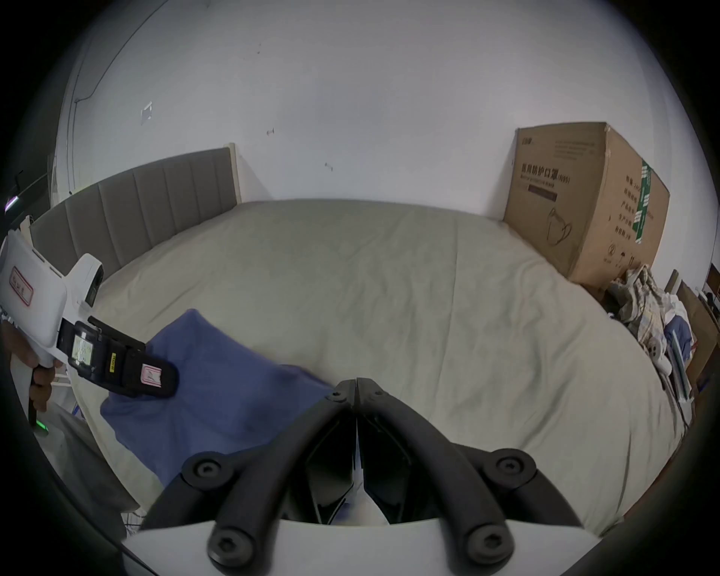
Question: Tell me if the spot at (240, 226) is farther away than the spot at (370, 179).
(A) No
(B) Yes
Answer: A

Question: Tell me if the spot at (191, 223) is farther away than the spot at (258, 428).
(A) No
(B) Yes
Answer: B

